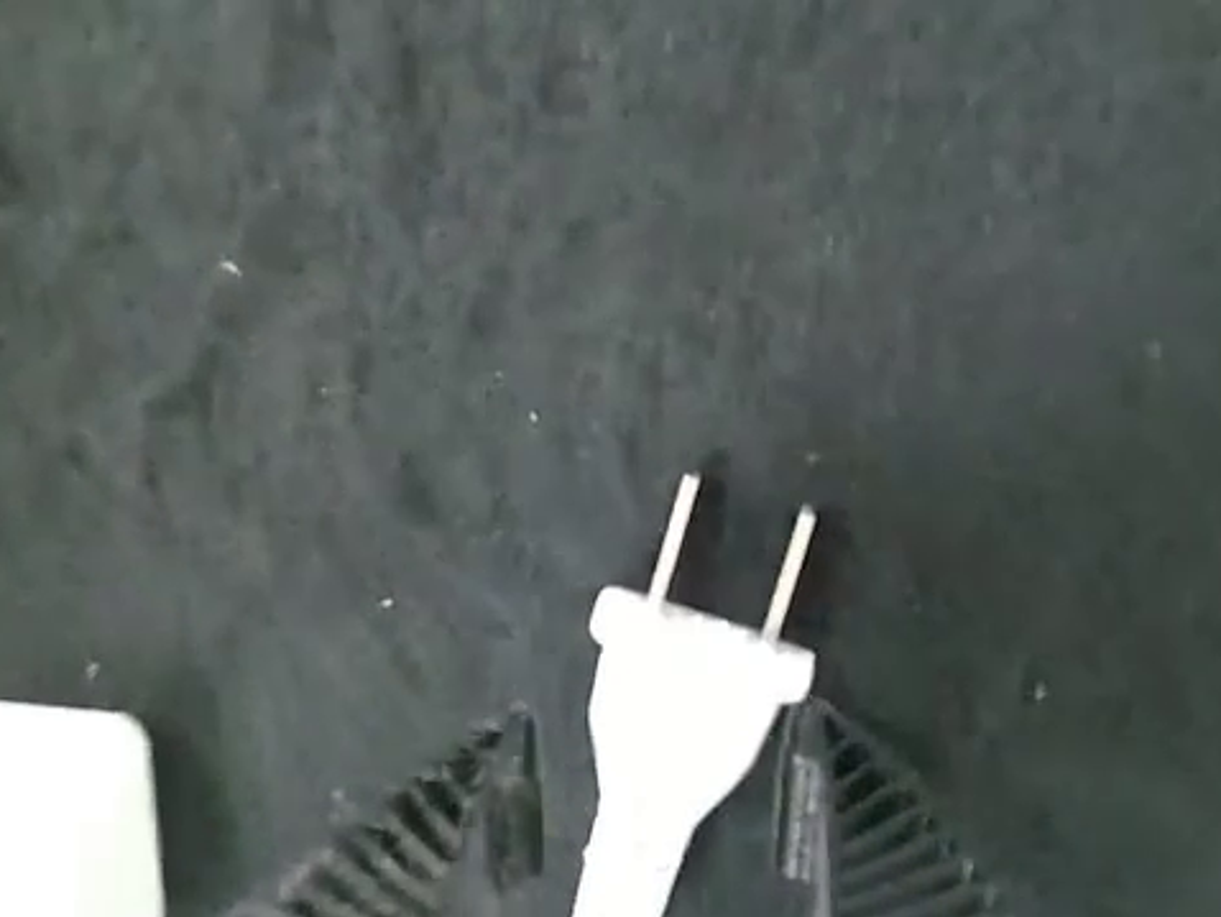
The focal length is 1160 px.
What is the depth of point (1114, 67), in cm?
10.8
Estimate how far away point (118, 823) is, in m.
0.135
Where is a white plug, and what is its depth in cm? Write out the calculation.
Position in the image: (688, 696)
Edges: (590, 712), (769, 723)
Span in the image = sqrt((769 - 590)^2 + (723 - 712)^2) = 179 px
True span ≈ 2.0 cm
Depth = focal length * true span / span in the image = 1160 * 2.0 / 179 = 13.0 cm
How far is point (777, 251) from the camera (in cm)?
11.7
